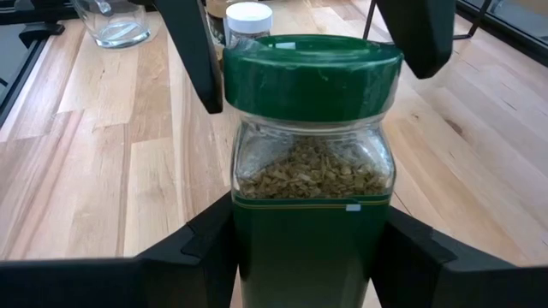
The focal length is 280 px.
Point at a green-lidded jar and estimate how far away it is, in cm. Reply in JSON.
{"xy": [311, 84], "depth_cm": 5.6}
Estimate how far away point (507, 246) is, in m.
0.23
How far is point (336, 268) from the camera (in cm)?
7.6
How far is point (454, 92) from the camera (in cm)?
36.4
